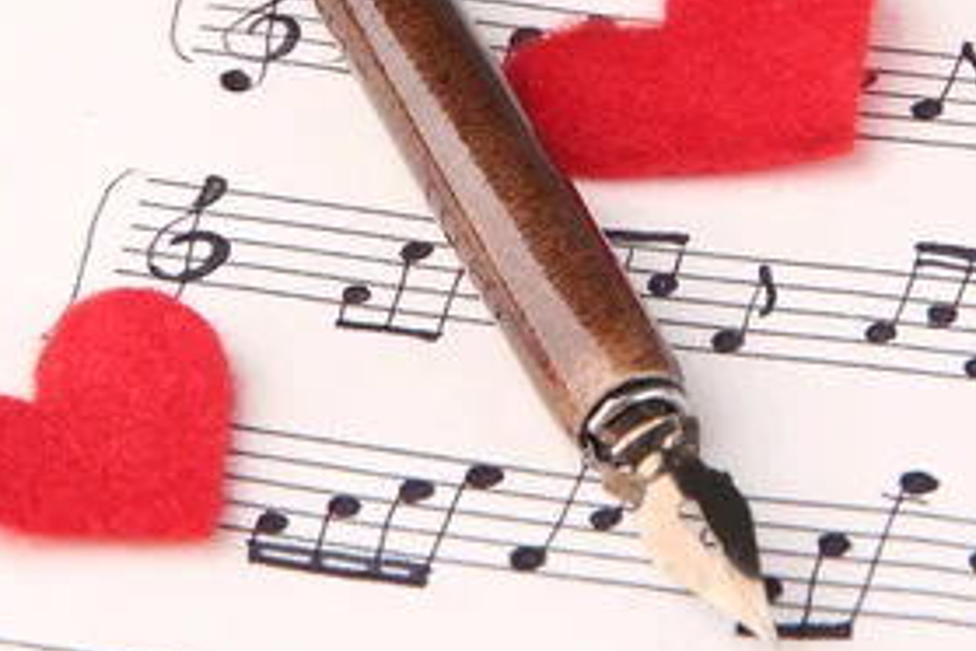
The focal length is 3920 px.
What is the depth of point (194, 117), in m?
0.379
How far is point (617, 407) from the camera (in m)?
0.337
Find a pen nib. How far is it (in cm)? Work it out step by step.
Location: (708, 540)
Edges: (662, 467), (767, 638)
Size in the image = sqrt((767 - 662)^2 + (638 - 467)^2) = 201 px
Actual size: about 1.7 cm
Distance from the camera = focal length * actual size / size in the image = 3920 * 1.7 / 201 = 33.2 cm
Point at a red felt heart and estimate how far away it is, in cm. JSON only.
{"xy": [715, 57], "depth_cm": 37.7}
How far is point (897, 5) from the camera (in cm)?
38.2
